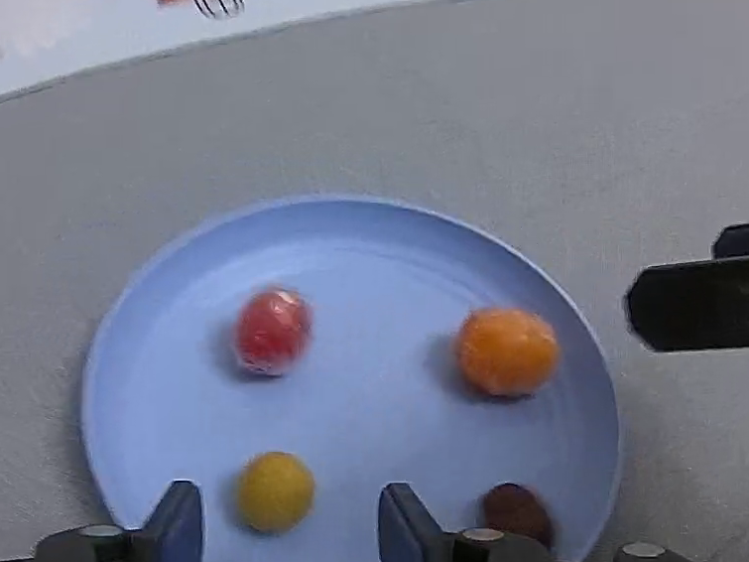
### Before the grasp: does the orange seen at (510, 350) fit within a 7cm grip aperture? Return JSON.
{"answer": true}

### Let's figure out how wide the small yellow-green fruit seen at (278, 484) is. [centimeters] Return JSON.
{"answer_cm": 2.6}

### the blue plate or the small yellow-green fruit seen at (278, 484) nearer to camera
Return JSON.
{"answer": "small yellow-green fruit"}

